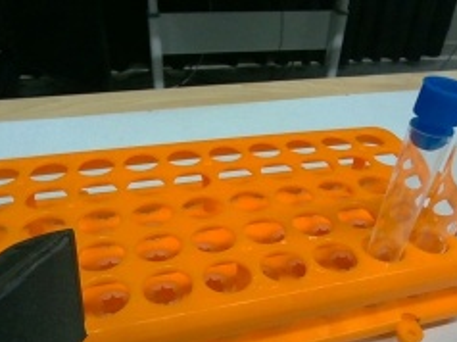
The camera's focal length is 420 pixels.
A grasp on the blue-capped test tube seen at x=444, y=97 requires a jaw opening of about 1.4 centimetres.
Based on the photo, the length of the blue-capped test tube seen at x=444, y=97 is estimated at 7.1 centimetres.
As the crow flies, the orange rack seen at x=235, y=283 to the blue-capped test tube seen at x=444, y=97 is 9.7 centimetres.
